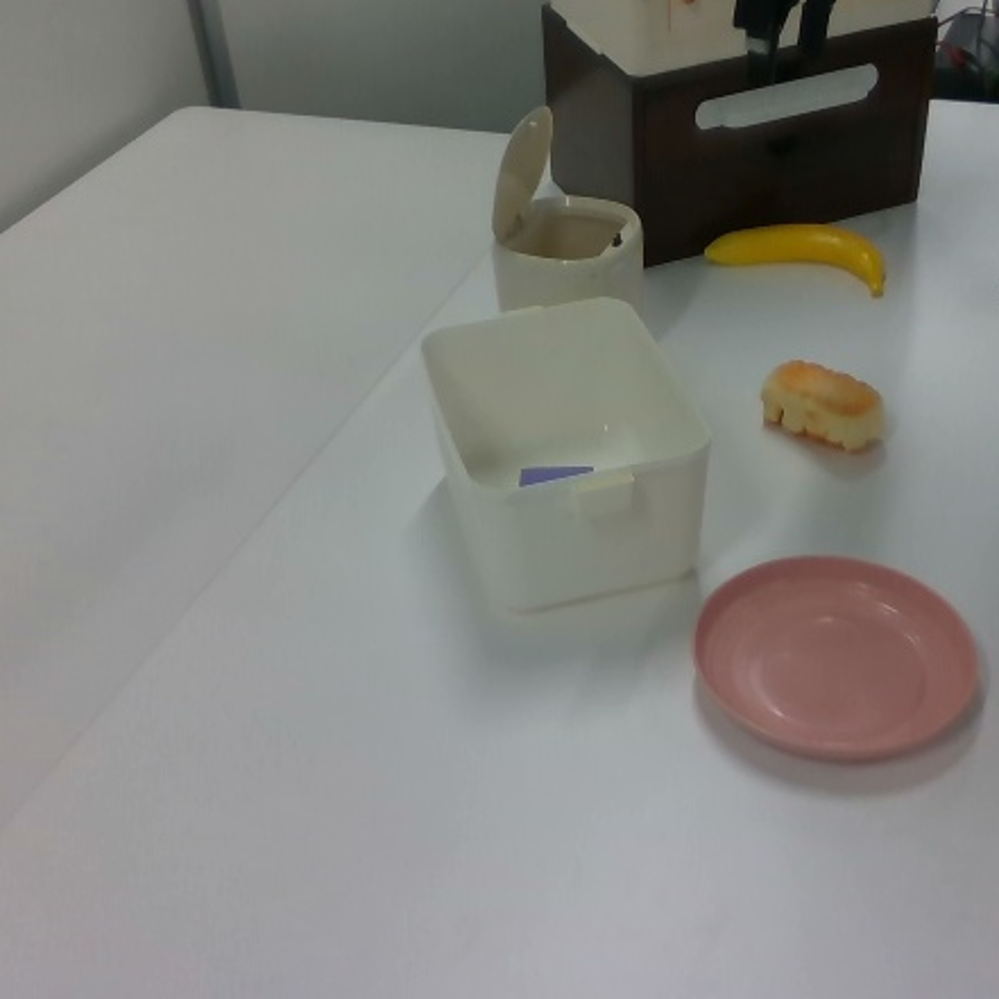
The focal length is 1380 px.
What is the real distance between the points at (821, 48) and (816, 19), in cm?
2.3
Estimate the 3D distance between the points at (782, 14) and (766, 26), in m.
0.026
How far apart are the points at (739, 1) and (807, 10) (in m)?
0.121
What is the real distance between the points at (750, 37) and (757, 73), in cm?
2.8
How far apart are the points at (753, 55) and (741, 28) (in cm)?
3.0
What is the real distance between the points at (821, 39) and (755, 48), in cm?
10.0
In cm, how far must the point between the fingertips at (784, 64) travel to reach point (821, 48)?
4.5
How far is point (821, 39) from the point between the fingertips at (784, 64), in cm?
4.6
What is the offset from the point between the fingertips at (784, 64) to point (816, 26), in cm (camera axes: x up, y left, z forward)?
3.5, -2.8, 1.6
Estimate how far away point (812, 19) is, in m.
1.105
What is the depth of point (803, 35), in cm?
111.6
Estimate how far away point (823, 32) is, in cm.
110.5
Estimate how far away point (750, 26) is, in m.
1.010
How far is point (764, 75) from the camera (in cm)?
104.7
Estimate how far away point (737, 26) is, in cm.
101.5
